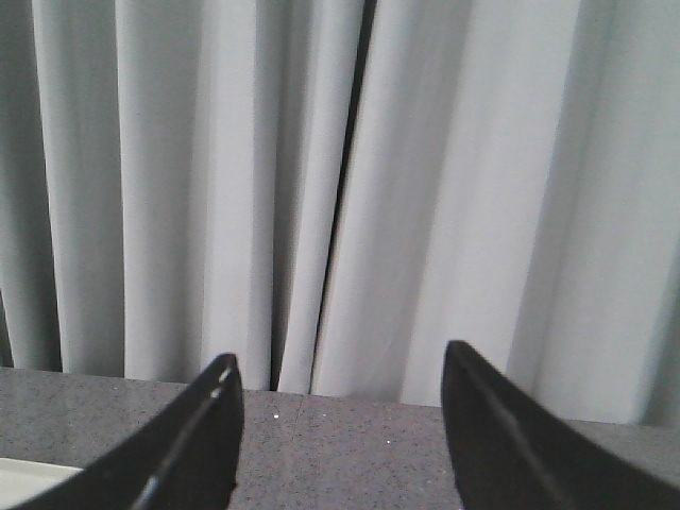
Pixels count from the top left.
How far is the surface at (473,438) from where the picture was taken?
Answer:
9.2 cm
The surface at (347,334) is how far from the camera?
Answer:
64.0 cm
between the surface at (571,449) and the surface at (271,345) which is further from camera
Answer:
the surface at (271,345)
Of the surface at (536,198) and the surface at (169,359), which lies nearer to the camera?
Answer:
the surface at (536,198)
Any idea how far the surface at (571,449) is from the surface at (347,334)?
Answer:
57.5 cm
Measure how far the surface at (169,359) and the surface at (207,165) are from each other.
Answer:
26.3 cm
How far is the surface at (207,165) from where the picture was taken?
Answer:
62.3 cm
